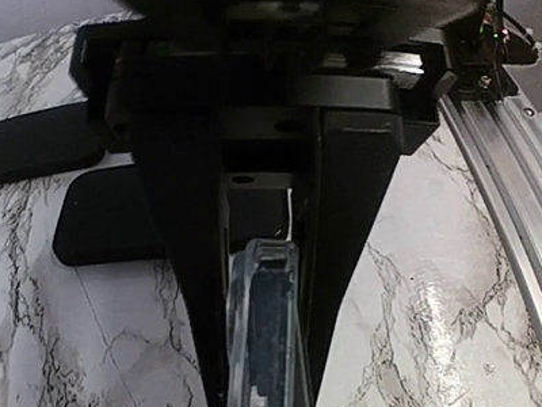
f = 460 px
Identify whichever of the point at <202, 316> and the point at <153, 398> lies farther from the camera.
A. the point at <153, 398> B. the point at <202, 316>
Answer:
A.
Distance from camera: which is greater, the point at <30, 151> or the point at <366, 390>?
A. the point at <30, 151> B. the point at <366, 390>
Answer:
A.
Let me know the depth of the point at <400, 172>.
A. 55.4cm B. 30.5cm
Answer:
B.
how much behind the point at <281, 375> is the point at <473, 251>
A. 33.2cm B. 17.4cm
Answer:
B.
